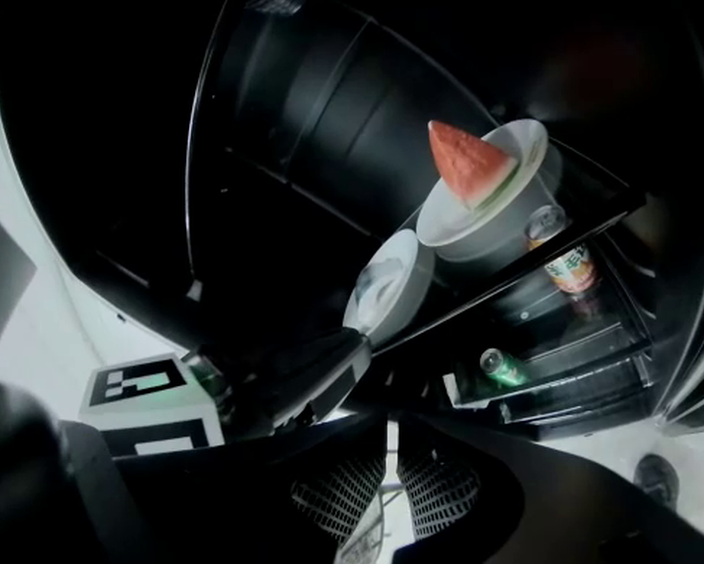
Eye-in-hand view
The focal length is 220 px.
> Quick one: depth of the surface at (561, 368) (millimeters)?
298 millimetres
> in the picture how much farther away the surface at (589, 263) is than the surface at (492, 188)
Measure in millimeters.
36 millimetres
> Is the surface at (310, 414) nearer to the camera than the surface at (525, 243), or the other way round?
The surface at (310, 414)
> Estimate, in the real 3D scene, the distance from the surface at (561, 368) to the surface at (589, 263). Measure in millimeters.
279 millimetres
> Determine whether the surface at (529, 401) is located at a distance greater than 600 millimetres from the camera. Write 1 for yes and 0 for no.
0
